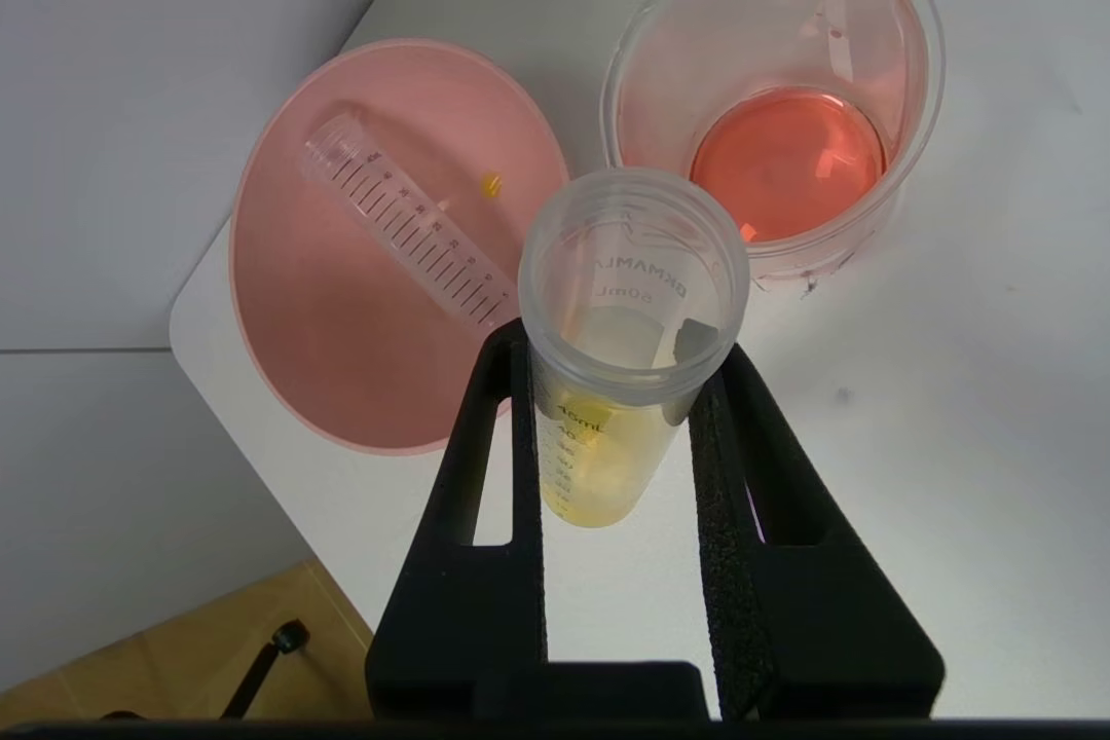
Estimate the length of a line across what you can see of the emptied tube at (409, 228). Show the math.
Physical size: about 2.6 cm
Edge pixels: (387, 250), (435, 204)
Apparent size = sqrt((435 - 387)^2 + (250 - 204)^2) = 66 px
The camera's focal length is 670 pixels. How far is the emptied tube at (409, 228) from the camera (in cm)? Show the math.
Distance from the camera = focal length * physical size / apparent size = 670 * 2.6 / 66 = 26.4 cm
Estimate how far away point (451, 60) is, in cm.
22.9
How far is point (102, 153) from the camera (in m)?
0.288
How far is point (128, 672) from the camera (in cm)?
161.1
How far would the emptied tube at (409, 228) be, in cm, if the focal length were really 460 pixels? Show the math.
Distance from the camera = focal length * physical size / apparent size = 460 * 2.6 / 66 = 18.1 cm
